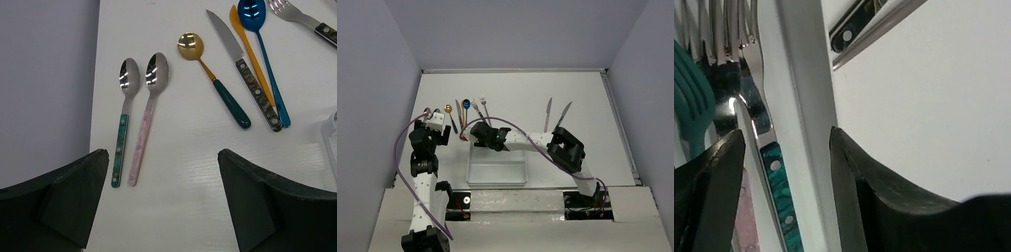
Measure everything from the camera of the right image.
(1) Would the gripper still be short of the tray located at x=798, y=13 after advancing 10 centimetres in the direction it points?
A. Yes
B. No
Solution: B
